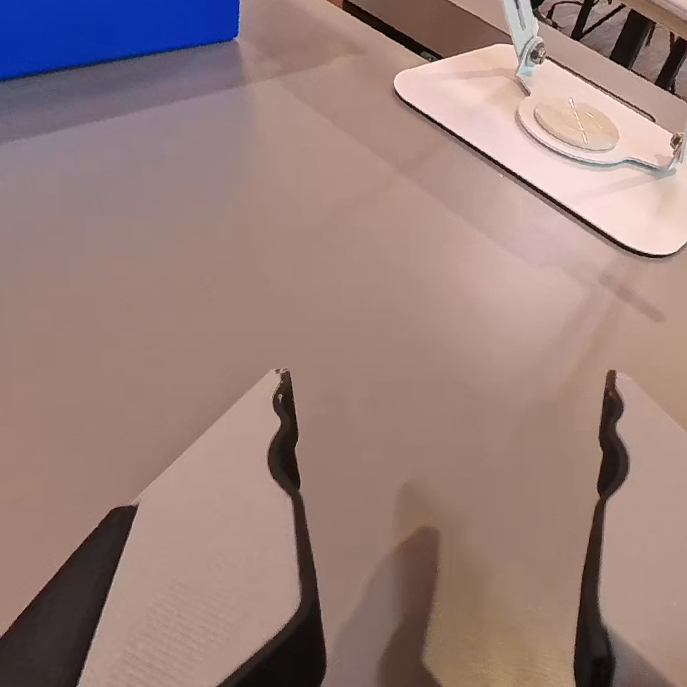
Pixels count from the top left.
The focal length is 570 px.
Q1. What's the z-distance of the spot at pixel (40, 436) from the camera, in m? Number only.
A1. 0.211

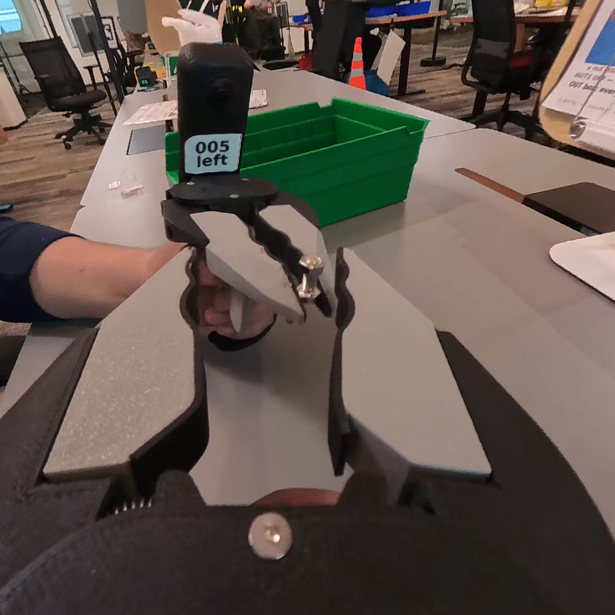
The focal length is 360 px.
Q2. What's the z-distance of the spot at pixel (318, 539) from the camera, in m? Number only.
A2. 0.052

